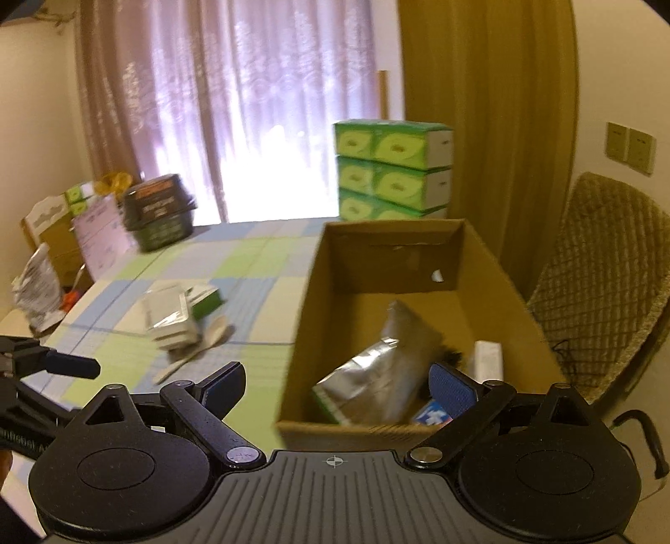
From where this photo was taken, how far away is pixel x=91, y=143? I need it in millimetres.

Looks like 1415 mm.

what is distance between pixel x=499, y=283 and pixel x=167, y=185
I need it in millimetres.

About 754 mm.

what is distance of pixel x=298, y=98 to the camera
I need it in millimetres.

It's roughly 1345 mm from the lens.

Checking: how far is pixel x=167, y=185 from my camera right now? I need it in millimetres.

It's 684 mm away.

